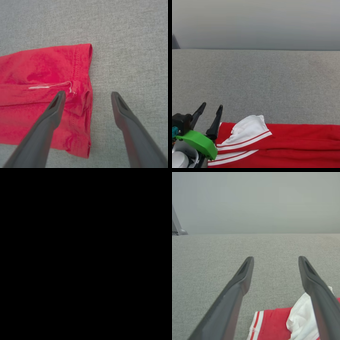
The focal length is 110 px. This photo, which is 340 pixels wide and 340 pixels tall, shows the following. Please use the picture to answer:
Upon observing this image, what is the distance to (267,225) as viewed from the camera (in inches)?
26.71

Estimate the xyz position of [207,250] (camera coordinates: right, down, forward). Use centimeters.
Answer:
(-14.4, -1.7, 36.0)

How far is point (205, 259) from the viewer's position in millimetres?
329

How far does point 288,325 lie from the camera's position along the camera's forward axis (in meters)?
0.18

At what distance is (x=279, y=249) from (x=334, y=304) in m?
0.31

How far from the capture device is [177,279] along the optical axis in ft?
0.92

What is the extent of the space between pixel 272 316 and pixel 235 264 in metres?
0.16

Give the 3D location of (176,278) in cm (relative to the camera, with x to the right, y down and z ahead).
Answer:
(-18.1, 5.1, 28.0)

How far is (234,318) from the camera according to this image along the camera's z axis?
0.226 ft

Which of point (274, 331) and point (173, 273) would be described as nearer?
point (274, 331)

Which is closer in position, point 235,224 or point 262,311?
point 262,311

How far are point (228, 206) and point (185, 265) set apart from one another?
1.369 feet

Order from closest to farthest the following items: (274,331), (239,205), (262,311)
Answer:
(274,331) < (262,311) < (239,205)

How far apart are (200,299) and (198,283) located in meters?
0.04

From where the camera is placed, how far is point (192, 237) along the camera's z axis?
0.44m

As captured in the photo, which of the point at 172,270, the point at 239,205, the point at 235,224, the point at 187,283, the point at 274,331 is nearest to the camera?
the point at 274,331

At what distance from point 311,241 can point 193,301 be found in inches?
15.96

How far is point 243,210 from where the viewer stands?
624mm

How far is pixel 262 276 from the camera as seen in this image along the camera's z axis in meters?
0.28

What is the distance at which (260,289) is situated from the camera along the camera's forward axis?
0.830 feet

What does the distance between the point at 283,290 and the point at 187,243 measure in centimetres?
33.6

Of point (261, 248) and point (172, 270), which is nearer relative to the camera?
point (172, 270)

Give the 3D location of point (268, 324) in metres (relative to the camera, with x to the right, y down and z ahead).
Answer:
(0.021, 0.115, 0.190)
